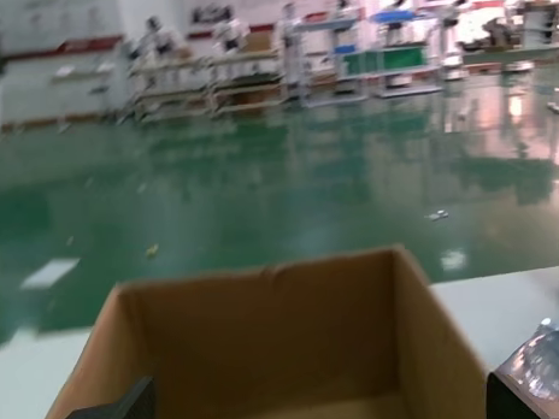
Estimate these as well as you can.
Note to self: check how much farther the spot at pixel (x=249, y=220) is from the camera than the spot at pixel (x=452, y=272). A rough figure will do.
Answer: roughly 0.9 meters
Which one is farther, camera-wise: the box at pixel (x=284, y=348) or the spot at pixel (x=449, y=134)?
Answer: the spot at pixel (x=449, y=134)
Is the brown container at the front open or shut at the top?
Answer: Open at the top
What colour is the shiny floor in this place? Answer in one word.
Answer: Green
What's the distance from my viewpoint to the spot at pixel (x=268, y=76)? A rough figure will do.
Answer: roughly 6.4 meters
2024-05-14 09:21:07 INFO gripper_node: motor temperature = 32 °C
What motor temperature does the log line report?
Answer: The log line reports a motor temperature of 32 °C.
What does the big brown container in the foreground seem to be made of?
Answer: Brown cardboard
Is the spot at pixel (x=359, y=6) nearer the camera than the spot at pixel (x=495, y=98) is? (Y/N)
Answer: N
